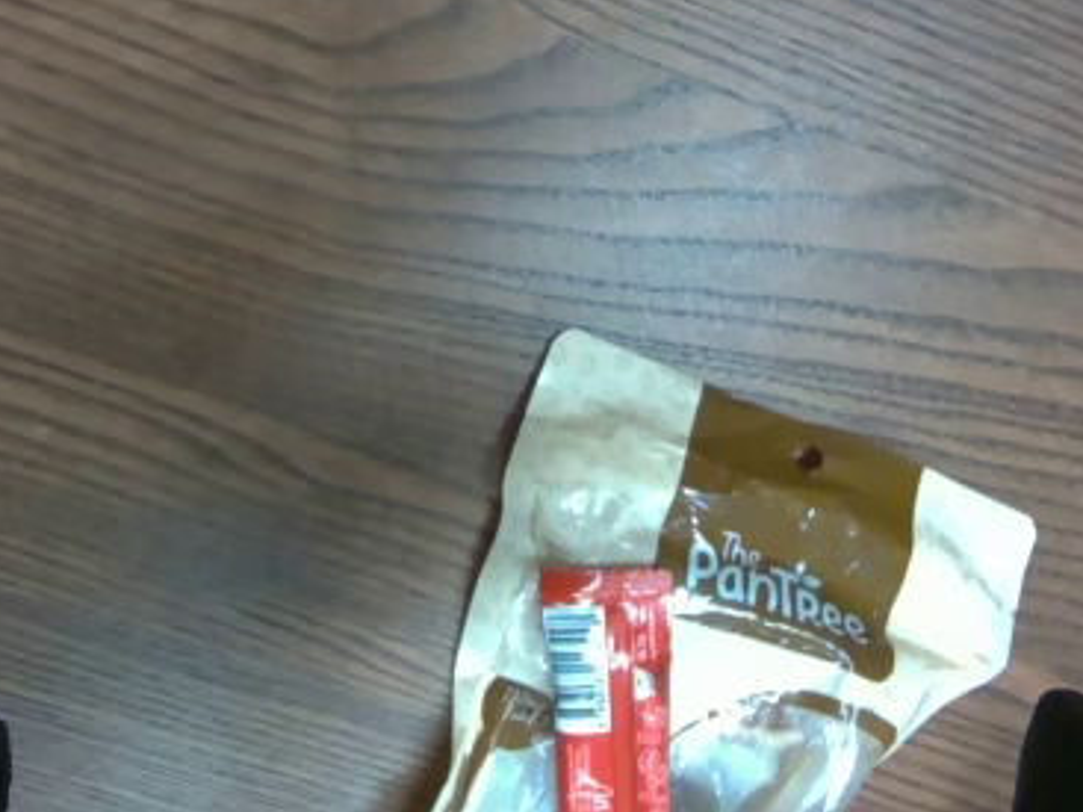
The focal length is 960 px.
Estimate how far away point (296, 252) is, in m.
0.255
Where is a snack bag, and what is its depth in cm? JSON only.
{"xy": [839, 559], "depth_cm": 25.7}
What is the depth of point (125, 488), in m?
0.263
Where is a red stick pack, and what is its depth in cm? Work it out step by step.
Location: (603, 603)
Edge pixels: (559, 749), (668, 749)
Span in pixels = 668 − 559 = 109 px
Real span ≈ 2.8 cm
Depth = focal length × real span ÷ span in pixels = 960 × 2.8 ÷ 109 = 24.7 cm
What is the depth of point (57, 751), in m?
0.274
